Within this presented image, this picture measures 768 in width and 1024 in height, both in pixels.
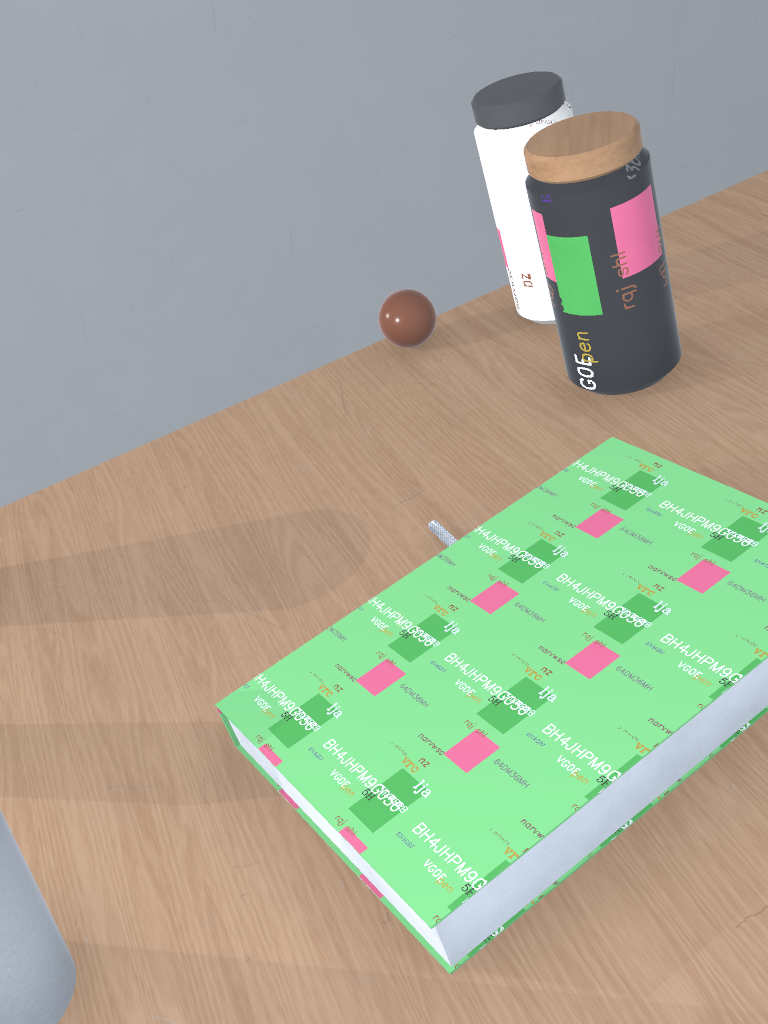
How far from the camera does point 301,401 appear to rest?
82.6cm

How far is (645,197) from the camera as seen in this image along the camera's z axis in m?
0.659

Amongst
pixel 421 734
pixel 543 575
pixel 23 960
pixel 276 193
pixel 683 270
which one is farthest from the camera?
pixel 276 193

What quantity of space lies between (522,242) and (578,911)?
18.09 inches

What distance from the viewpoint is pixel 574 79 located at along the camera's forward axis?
1129mm

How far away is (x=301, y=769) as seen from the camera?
0.506 meters

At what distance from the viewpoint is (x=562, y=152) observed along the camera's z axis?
0.647 metres

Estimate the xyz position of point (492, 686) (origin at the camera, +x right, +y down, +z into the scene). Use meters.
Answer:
(0.045, 0.073, 0.514)

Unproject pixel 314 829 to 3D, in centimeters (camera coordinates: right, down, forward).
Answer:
(-2.9, 13.3, 51.4)

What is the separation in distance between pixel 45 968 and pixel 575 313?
0.437 meters

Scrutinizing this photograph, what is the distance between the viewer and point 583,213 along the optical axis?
0.653m

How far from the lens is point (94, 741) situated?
601 mm

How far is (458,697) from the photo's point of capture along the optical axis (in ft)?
1.686

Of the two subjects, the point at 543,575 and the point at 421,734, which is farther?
the point at 543,575

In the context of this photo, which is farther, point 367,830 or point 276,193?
point 276,193

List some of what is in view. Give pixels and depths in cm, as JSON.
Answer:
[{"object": "jar", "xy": [603, 251], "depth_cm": 66.4}, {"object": "book", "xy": [522, 692], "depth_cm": 50.6}]

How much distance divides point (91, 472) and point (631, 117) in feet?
1.360

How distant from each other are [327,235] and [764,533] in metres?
0.663
